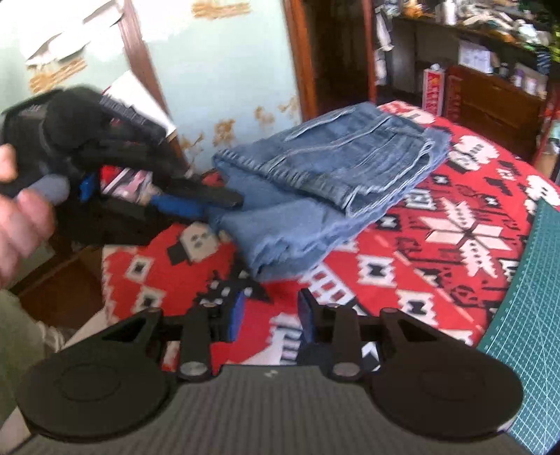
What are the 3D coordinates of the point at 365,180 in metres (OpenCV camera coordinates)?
(0.089, -0.047, 0.227)

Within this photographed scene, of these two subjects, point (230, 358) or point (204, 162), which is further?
point (204, 162)

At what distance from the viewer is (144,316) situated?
0.081 metres

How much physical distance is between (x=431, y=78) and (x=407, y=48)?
0.456m

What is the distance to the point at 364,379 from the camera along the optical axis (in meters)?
0.050

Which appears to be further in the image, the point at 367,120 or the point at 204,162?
the point at 204,162

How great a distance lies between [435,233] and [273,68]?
3.978 ft

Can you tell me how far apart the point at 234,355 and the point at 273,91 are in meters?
1.293

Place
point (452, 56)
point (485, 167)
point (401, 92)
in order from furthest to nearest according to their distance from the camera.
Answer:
point (401, 92) > point (452, 56) > point (485, 167)

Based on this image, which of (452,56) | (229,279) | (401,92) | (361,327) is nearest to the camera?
(361,327)

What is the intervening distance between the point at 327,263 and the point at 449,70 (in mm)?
1585

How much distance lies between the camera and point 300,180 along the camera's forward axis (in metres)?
0.218

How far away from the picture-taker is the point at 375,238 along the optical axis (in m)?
0.214

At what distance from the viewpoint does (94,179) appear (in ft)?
0.474

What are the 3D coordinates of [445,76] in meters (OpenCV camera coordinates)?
(1.043, -0.916, 1.081)

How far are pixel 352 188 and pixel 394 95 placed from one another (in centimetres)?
201.2

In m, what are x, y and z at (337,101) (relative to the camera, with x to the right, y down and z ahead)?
(0.526, -1.008, 1.812)

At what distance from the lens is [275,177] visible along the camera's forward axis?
23.8 centimetres

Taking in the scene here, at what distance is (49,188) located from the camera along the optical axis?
118 millimetres

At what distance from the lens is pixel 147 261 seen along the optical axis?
0.237 m

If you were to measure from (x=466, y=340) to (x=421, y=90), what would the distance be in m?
2.051

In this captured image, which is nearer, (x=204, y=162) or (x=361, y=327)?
(x=361, y=327)

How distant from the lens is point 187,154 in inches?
45.58
